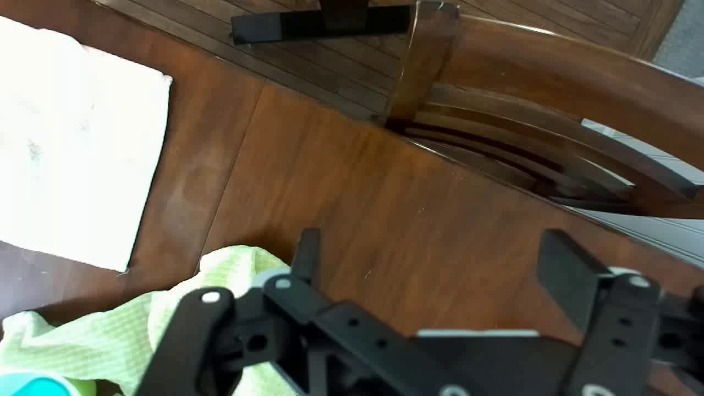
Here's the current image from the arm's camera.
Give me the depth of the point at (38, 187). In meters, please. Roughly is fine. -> ~0.53 meters
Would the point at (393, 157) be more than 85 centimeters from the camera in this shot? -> No
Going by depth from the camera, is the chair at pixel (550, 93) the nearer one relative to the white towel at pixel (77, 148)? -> Yes
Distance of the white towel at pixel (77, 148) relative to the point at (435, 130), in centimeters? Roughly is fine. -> ~46 centimeters
